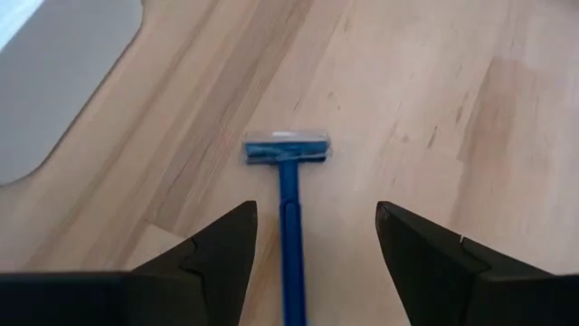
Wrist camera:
Move the end effector until it points at the thin blue T-shaped razor — how far in each direction, sideways and vertical in mm? Tell me briefly. 14 mm left and 15 mm up, then it's aligned.
Along the gripper's pointing direction, how far is the fingertip plane from the thin blue T-shaped razor in mm? Tell me briefly. 38 mm from the fingertips.
